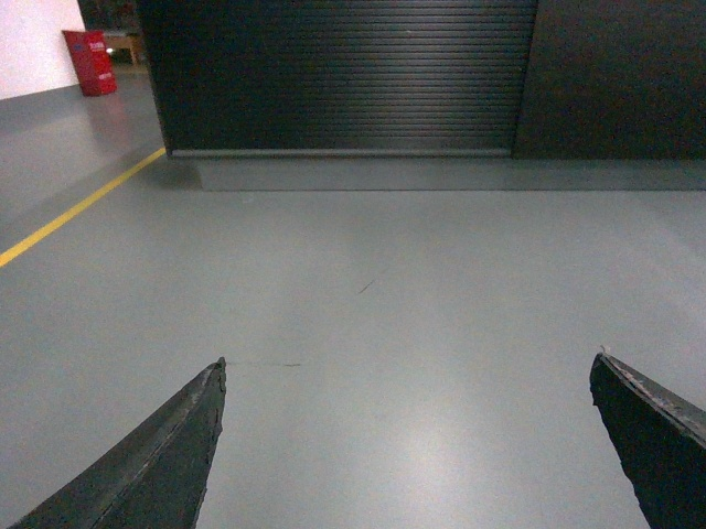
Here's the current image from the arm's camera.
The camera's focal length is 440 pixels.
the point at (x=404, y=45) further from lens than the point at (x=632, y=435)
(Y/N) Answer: Y.
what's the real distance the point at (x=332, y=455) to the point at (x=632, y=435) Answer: Approximately 74.3cm.
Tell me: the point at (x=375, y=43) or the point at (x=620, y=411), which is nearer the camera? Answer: The point at (x=620, y=411).
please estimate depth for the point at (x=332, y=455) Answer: Approximately 76.0cm.
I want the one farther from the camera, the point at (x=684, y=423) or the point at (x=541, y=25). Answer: The point at (x=541, y=25).
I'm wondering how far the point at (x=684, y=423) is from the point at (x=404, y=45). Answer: Approximately 167.0cm.
